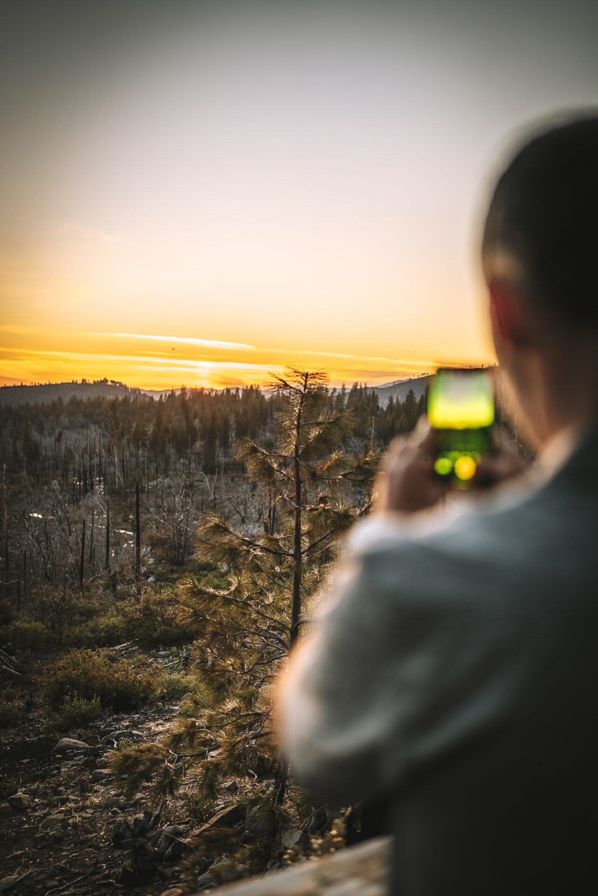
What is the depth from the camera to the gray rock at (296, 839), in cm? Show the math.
Opposite edges: (281, 843), (308, 835)
Actual size parallel to the image plane ≈ 37.8 cm
Apparent size = √((308 - 281)² + (843 - 835)²) = 28 px
Focal length ≈ 510 px
Depth = focal length · actual size / apparent size = 510 · 37.8 / 28 = 688.5 cm
